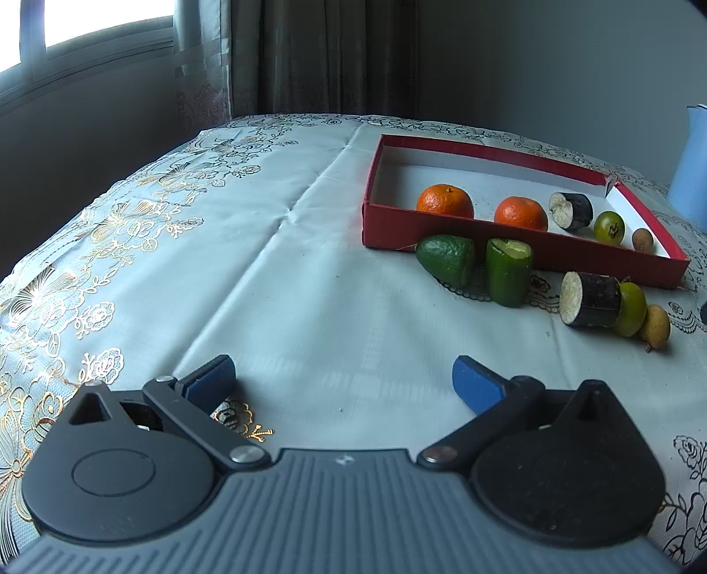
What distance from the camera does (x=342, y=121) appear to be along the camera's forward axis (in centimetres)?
52.0

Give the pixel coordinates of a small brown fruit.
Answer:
[642, 240]

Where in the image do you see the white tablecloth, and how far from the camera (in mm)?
(265, 265), 218 mm

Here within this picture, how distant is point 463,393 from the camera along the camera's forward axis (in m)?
0.131

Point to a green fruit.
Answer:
(631, 309)

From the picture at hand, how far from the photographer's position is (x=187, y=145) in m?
0.473

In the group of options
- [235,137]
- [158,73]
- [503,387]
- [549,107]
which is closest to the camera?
[503,387]

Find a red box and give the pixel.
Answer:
[508, 229]

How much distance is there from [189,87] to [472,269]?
74.7cm

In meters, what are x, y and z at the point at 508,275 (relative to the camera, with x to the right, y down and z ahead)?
(0.097, -0.003, 0.179)

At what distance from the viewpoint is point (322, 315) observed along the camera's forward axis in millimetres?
182

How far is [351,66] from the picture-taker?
2.674ft

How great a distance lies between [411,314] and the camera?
0.184m

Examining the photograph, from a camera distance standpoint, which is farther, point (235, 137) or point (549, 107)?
point (549, 107)

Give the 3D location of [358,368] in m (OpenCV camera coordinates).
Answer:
(0.006, 0.042, 0.155)

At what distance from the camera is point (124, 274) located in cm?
20.8

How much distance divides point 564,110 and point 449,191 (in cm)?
107.3

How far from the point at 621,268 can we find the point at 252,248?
0.290m

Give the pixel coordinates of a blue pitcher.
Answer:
(689, 163)

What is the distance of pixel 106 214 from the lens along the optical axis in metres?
0.289

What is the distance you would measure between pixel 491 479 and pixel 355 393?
0.098 metres

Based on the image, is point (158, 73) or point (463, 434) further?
point (158, 73)
